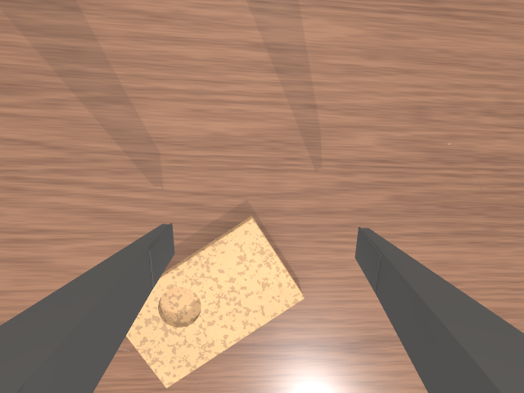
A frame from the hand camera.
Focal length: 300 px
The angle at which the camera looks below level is 82°.
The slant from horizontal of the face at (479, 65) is 0°.
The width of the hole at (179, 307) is 1 inch.
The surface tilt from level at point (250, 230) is 0°.
